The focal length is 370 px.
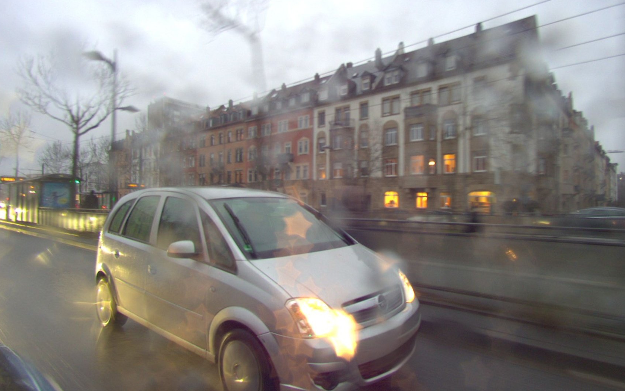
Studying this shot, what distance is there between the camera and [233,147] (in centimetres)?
6305

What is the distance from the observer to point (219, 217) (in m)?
4.57

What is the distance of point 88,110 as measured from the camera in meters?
17.2

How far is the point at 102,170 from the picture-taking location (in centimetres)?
4224

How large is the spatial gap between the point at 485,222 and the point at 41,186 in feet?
70.4

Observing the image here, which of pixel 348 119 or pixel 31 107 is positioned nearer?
pixel 31 107

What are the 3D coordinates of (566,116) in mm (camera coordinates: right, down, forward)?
(36314, -11062, 51595)

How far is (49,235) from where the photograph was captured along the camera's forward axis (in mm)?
15187

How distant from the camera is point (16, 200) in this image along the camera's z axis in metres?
22.9

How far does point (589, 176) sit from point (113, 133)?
7832 centimetres

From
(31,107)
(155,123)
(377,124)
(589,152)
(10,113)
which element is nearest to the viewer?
(31,107)

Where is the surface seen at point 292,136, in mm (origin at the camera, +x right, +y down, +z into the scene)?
(-2960, -8269, 53407)

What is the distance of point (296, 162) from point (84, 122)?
36.7 meters

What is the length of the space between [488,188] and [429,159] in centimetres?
640

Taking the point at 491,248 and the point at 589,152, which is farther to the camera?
the point at 589,152

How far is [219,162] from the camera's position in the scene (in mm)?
66256

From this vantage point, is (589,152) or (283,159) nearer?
(283,159)

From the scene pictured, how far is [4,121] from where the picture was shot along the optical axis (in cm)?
2675

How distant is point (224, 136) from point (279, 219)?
207 feet

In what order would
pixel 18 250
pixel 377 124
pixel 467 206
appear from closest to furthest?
pixel 18 250
pixel 467 206
pixel 377 124

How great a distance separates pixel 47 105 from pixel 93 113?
1.69m

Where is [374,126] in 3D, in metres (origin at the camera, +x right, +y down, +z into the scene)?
(7.50, -7.99, 43.69)

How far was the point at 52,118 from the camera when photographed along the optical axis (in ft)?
54.6
